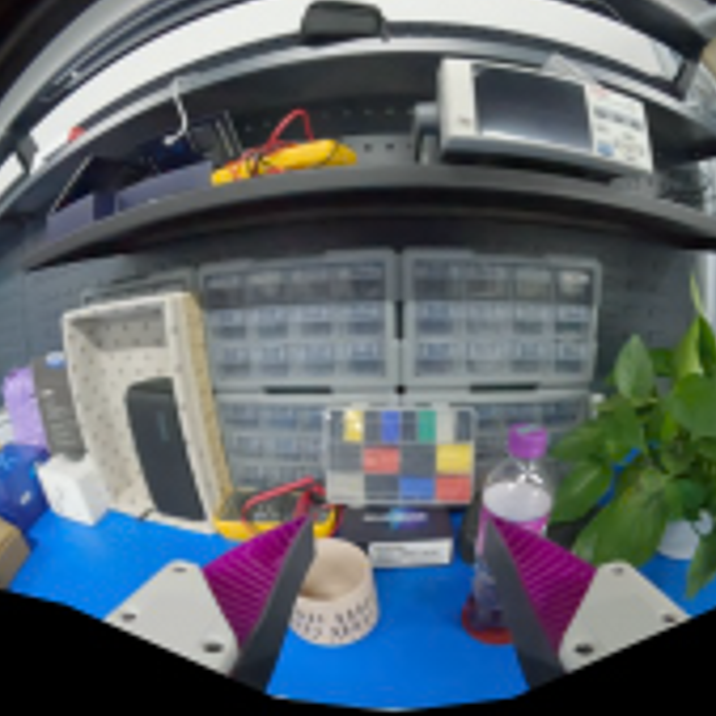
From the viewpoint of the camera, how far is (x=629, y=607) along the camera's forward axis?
0.190ft

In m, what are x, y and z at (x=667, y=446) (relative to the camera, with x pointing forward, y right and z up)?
(0.286, 0.331, -0.093)

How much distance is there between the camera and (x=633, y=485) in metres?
0.266

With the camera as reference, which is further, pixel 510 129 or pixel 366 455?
pixel 366 455

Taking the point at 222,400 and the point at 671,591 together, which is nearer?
the point at 671,591

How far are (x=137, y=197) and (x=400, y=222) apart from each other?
427 mm

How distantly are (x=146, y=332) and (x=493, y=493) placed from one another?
0.515 metres

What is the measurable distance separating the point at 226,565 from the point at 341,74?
56.7cm

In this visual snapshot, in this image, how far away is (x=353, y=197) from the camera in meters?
0.377

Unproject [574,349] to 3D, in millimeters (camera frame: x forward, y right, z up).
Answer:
(446, 293, 15)

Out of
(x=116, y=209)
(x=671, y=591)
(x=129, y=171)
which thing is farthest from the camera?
(x=129, y=171)

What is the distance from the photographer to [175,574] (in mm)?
90

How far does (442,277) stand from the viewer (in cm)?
44.6

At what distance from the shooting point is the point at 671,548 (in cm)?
30.7

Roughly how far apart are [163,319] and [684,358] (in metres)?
0.676

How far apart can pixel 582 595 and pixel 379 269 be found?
42.0cm

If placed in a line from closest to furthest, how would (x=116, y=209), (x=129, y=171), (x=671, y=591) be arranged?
(x=671, y=591), (x=116, y=209), (x=129, y=171)

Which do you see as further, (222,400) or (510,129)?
(222,400)

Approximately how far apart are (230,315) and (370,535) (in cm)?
34.3

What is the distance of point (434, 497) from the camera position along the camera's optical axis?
448 mm

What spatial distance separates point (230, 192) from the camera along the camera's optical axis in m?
0.317

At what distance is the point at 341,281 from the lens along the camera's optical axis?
46.4 cm

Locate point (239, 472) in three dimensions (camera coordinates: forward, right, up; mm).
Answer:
(559, -195, -181)
